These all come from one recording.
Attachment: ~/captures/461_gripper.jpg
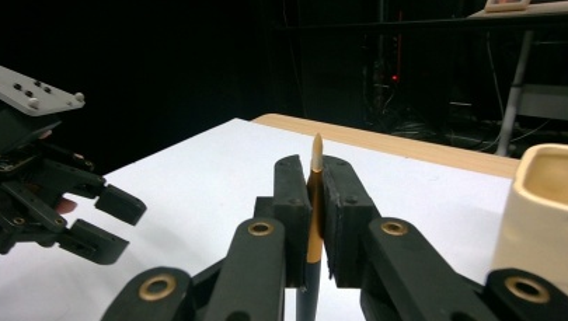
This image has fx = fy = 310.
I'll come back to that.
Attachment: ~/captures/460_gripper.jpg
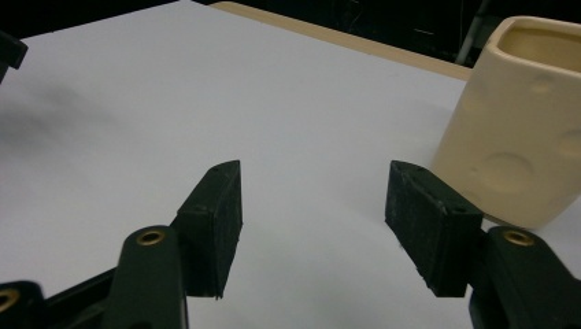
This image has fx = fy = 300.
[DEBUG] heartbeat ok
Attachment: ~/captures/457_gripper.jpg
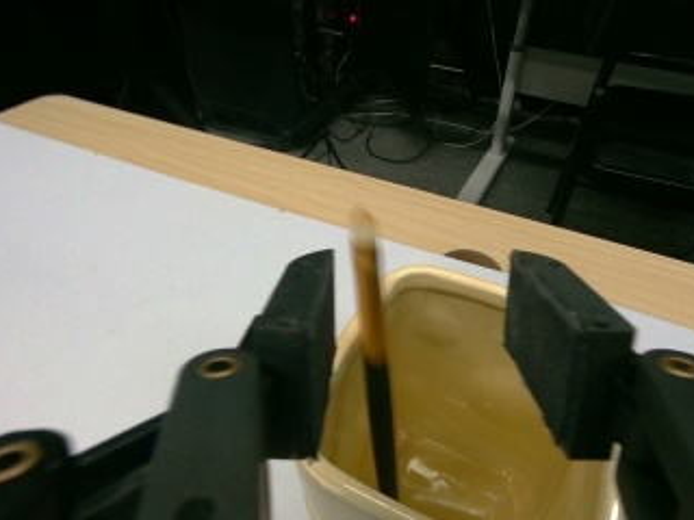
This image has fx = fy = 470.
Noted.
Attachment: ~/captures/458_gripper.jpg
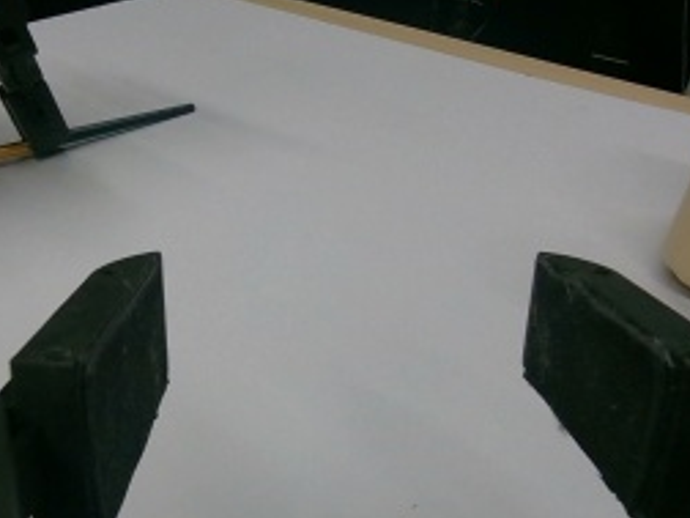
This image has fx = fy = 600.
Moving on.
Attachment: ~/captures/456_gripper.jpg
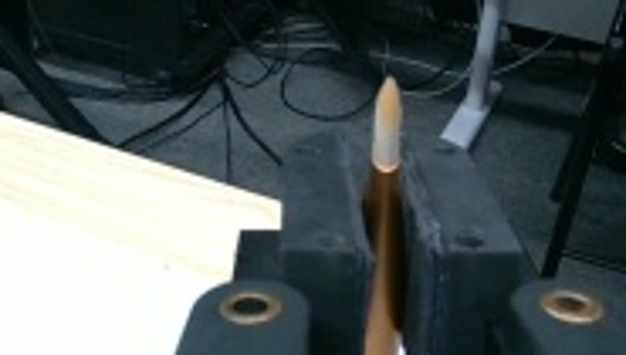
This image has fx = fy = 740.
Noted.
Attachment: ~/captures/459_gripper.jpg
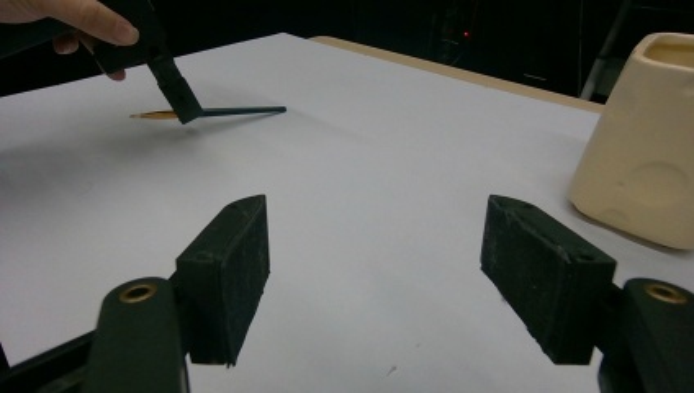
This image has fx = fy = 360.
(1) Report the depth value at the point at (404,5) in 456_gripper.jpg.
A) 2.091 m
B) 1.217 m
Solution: A
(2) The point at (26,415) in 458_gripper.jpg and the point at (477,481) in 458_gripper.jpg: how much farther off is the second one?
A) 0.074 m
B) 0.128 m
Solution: B
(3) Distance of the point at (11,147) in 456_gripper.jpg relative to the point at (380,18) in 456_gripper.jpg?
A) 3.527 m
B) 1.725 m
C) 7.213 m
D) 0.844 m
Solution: B
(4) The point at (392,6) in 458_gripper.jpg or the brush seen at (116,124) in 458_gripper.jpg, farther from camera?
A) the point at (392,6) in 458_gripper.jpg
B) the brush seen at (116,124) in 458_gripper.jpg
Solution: A
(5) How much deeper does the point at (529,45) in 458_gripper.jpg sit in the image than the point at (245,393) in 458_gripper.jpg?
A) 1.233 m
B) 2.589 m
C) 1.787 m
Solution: C
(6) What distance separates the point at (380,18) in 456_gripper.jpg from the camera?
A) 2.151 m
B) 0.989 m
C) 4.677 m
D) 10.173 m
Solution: A
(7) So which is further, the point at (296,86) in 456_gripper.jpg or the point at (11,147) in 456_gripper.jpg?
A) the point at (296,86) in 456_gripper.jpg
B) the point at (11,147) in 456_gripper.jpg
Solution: A
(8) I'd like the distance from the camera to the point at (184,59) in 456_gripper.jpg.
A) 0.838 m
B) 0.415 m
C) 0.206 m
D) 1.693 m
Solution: D
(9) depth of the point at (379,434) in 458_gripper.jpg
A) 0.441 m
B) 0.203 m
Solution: B
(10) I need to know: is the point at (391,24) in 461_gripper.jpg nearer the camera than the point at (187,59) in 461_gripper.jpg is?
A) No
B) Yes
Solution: B
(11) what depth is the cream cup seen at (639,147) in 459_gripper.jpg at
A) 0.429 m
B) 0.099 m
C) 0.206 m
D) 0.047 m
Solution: C
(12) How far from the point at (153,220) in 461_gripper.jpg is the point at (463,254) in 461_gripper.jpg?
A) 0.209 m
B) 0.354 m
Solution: B
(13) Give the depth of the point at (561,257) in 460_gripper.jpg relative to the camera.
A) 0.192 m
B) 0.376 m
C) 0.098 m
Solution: A
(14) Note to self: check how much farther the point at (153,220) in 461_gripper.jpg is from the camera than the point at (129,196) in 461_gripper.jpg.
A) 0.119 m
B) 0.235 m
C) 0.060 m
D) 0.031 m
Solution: A
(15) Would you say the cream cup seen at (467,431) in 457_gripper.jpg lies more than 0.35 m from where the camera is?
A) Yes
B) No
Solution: B
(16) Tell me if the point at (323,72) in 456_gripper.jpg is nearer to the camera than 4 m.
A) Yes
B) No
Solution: A
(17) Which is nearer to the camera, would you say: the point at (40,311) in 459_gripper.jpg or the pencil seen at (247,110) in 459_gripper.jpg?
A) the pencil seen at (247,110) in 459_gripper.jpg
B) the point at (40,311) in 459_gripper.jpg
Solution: B
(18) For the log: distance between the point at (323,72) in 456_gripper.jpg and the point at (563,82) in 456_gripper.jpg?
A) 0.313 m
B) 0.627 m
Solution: B
